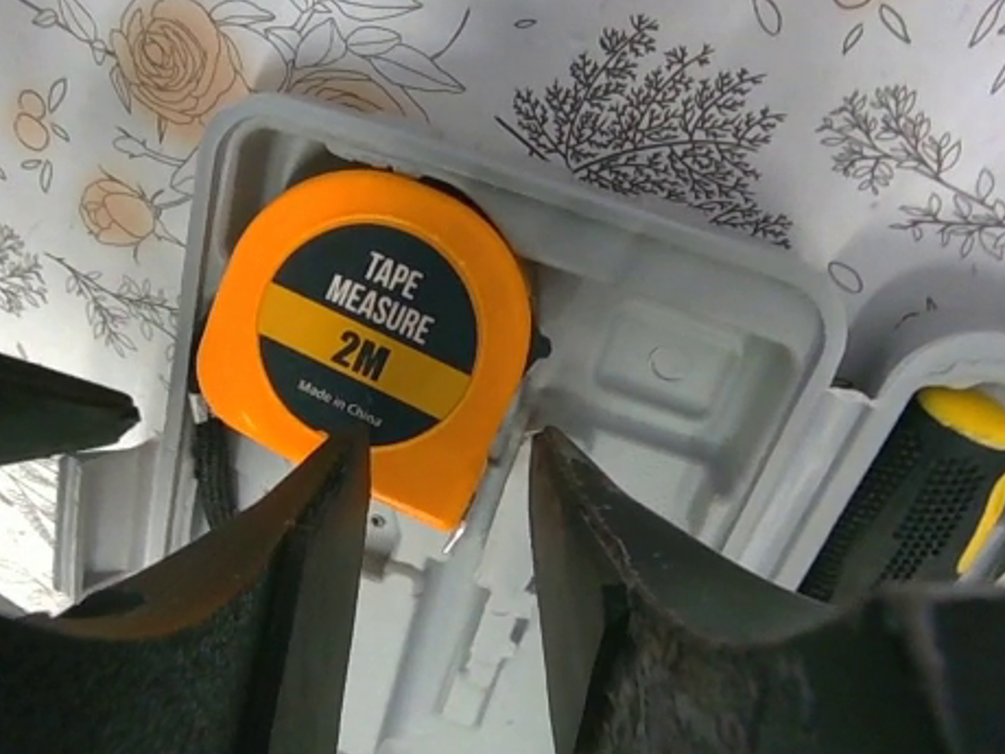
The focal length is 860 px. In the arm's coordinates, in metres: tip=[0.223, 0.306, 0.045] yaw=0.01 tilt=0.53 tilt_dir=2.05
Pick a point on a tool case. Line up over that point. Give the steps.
Tool case: at (698, 377)
Where the gripper would land: (455, 429)
Error right in the image ≈ 0.042 m
Error up in the image ≈ 0.002 m
Image right, in the arm's axes = (cos(yaw), sin(yaw)) = (cos(0.01), sin(0.01)) = (1.000, 0.010)
Image up, in the arm's axes = (-sin(yaw), cos(yaw)) = (-0.010, 1.000)
Move = error right × image right + error up × image up = 0.042 × (1.000, 0.010) + 0.002 × (-0.010, 1.000) = (0.042, 0.002) m
Goal = tip + move = (0.223, 0.306) + (0.042, 0.002) = (0.265, 0.308) m
Distance to move = √(0.042² + 0.002²) = 0.042 m
Lined up to begin with (within 0.02 m)? 0.042 ≥ 0.02, so no
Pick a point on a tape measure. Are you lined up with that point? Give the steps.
Tape measure: at (372, 300)
Where the gripper would land: (455, 429)
Error right in the image ≈ -0.016 m
Error up in the image ≈ 0.021 m
Image right, in the arm's axes = (cos(yaw), sin(yaw)) = (cos(0.01), sin(0.01)) = (1.000, 0.010)
Image up, in the arm's axes = (-sin(yaw), cos(yaw)) = (-0.010, 1.000)
Move = error right × image right + error up × image up = -0.016 × (1.000, 0.010) + 0.021 × (-0.010, 1.000) = (-0.016, 0.021) m
Goal = tip + move = (0.223, 0.306) + (-0.016, 0.021) = (0.207, 0.327) m
Distance to move = √((-0.016)² + 0.021²) = 0.026 m
Lined up (within 0.02 m)? 0.026 ≥ 0.02, so no
